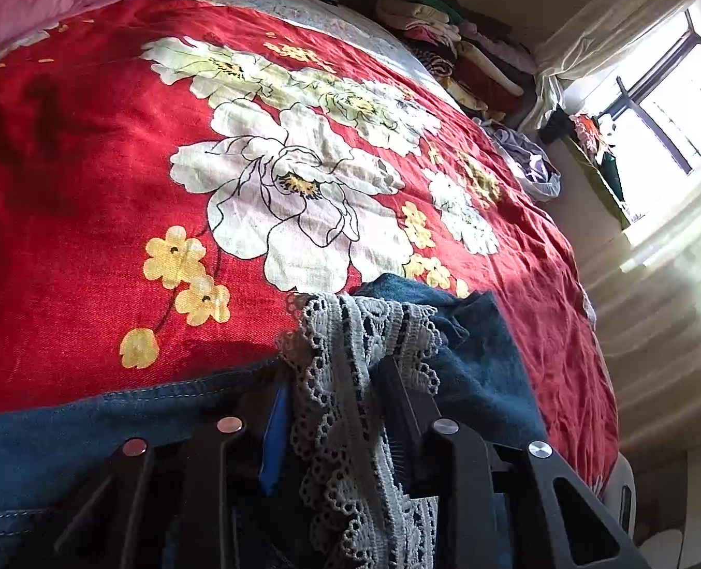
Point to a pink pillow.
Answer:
[51,0]

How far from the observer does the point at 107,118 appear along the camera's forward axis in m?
0.118

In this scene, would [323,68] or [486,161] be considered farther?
[486,161]

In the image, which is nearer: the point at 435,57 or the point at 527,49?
the point at 435,57

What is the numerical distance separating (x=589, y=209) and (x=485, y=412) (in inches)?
69.34

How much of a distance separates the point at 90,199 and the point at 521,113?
80.29 inches

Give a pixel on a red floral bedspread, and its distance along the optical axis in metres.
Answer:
[76, 192], 0.103 metres

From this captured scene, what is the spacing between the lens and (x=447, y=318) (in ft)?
0.564

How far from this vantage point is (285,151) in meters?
0.193

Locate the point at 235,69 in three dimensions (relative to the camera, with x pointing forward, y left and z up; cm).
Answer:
(20.9, 9.3, 18.0)

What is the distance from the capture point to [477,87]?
139.2 centimetres

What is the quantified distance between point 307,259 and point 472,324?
0.330 feet

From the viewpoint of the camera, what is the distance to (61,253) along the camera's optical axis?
0.091m

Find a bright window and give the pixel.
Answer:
(683, 110)

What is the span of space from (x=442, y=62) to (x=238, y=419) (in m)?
1.706

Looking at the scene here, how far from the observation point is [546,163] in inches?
55.31

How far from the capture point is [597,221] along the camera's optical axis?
1.276 m

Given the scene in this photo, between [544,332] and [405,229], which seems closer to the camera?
[405,229]

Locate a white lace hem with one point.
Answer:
[356,425]

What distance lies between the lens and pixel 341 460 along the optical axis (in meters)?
0.087

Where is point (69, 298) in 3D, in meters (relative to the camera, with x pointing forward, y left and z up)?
(0.087, 0.108, -0.005)
